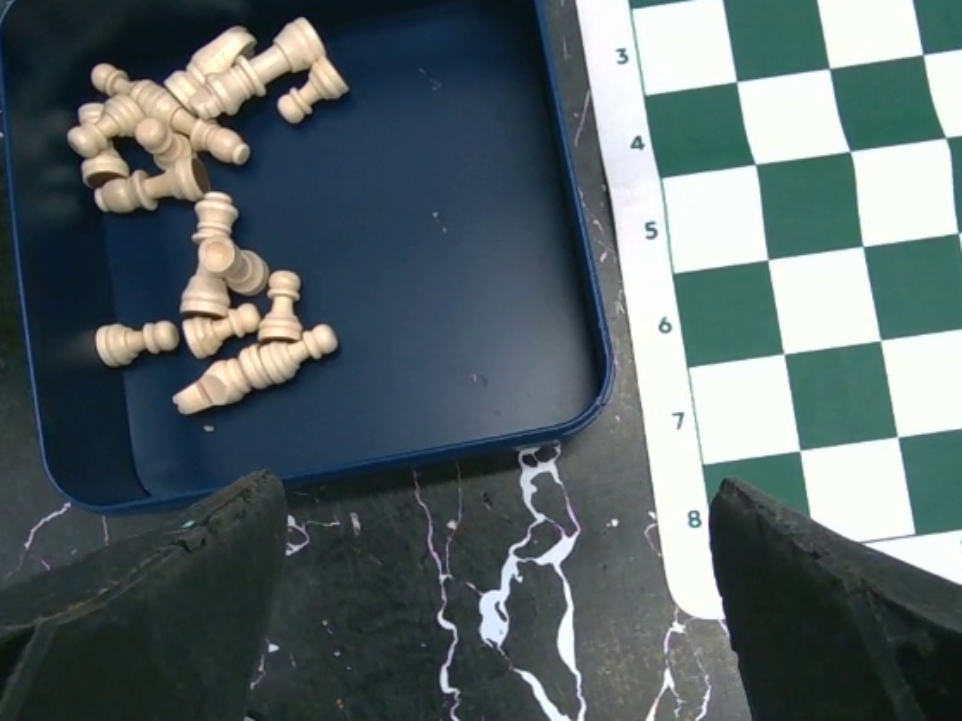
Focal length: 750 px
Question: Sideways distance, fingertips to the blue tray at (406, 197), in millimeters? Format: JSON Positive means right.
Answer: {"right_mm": -38}

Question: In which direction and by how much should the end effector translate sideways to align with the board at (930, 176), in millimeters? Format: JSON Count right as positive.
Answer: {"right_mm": 166}

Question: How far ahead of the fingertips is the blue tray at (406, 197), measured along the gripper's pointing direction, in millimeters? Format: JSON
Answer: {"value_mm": 169}

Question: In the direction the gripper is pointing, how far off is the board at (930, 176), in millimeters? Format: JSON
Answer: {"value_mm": 169}

